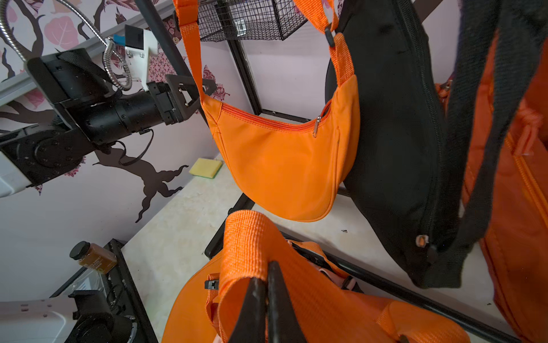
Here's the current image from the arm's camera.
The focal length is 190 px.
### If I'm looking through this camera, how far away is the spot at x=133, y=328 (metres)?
0.420

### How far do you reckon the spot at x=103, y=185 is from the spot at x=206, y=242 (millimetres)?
361

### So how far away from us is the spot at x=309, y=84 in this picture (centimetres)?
66.7

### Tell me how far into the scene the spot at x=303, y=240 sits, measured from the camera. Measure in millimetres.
454

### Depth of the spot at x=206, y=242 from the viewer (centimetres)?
53.0

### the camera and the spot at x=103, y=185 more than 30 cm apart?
yes

